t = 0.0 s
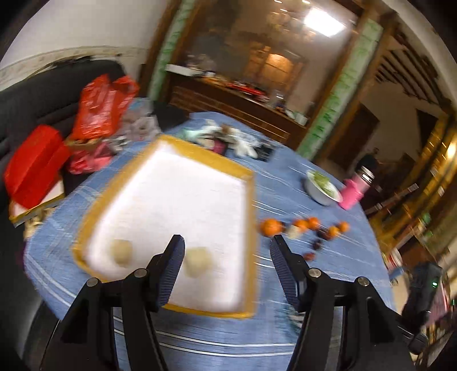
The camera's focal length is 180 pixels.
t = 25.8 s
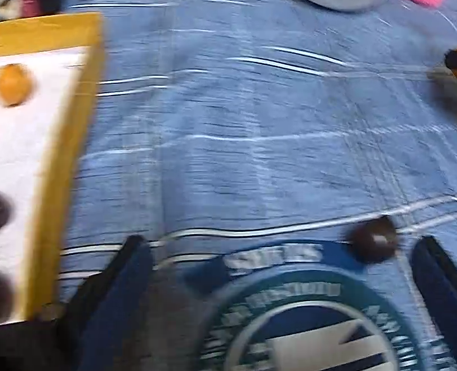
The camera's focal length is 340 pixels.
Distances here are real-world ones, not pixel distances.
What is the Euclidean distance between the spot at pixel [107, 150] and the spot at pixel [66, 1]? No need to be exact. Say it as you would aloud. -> twenty-six centimetres
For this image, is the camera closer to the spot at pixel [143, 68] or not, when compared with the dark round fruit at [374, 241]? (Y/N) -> N
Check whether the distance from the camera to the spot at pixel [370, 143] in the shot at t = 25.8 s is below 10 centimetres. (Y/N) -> N
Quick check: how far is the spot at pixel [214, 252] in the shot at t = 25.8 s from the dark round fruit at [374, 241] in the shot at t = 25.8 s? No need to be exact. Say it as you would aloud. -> eight centimetres
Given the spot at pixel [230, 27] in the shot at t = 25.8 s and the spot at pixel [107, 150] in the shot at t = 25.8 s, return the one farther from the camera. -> the spot at pixel [230, 27] in the shot at t = 25.8 s
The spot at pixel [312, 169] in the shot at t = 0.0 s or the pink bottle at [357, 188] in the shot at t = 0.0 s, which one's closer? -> the pink bottle at [357, 188] in the shot at t = 0.0 s
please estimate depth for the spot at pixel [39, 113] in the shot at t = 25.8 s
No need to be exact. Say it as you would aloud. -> twenty-three centimetres
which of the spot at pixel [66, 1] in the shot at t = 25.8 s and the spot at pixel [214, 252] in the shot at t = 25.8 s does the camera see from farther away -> the spot at pixel [66, 1] in the shot at t = 25.8 s
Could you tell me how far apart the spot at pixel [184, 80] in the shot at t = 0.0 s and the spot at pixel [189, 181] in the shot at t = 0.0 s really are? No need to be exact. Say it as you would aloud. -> one hundred nineteen centimetres
